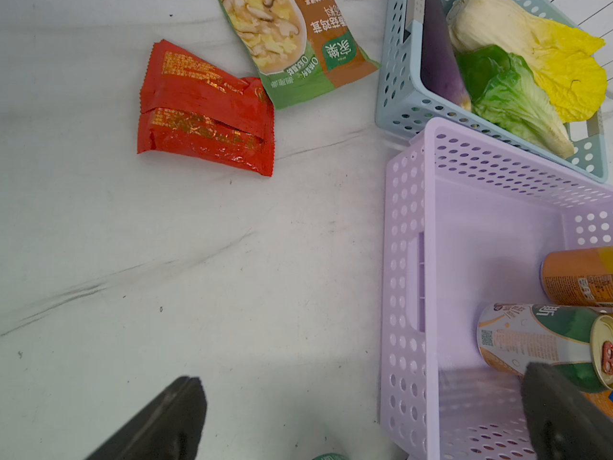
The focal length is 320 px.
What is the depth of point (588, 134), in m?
0.429
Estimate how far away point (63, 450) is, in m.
0.187
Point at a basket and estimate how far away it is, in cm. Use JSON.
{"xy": [486, 206], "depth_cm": 39.5}
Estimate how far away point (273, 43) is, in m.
0.294
